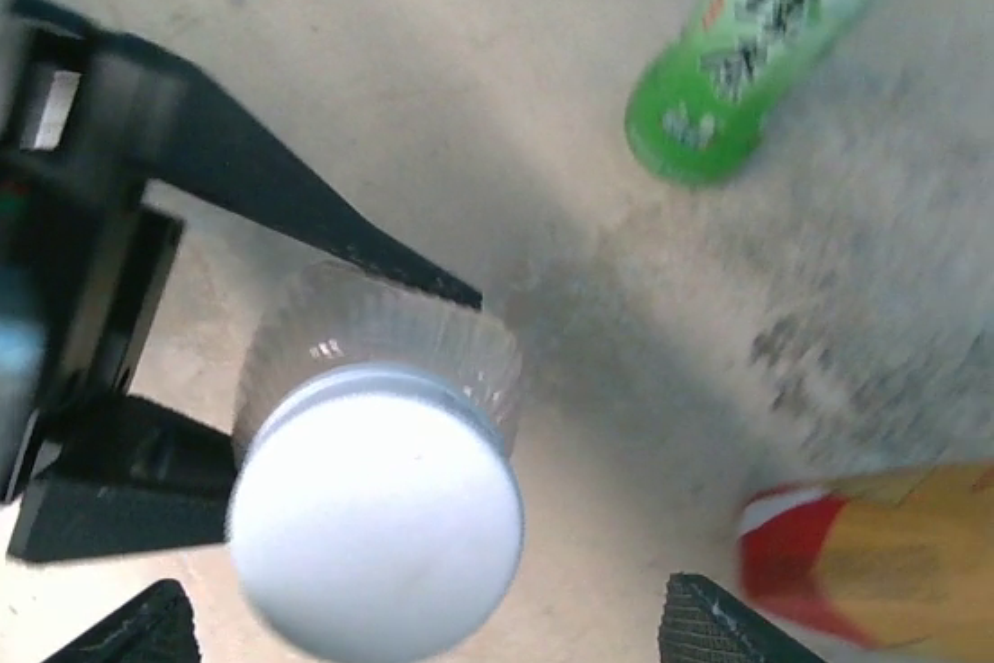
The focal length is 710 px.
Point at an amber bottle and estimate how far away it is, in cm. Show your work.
Pixel: (886, 550)
Endpoints: (865, 476), (865, 647)
Apparent size = 647 - 476 = 171 px
Real size ≈ 5.9 cm
Depth = focal length * real size / apparent size = 710 * 5.9 / 171 = 24.5 cm
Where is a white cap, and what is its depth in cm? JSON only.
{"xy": [377, 530], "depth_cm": 8.9}
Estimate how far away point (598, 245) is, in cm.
35.4
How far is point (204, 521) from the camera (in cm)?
14.9
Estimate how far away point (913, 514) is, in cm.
21.8
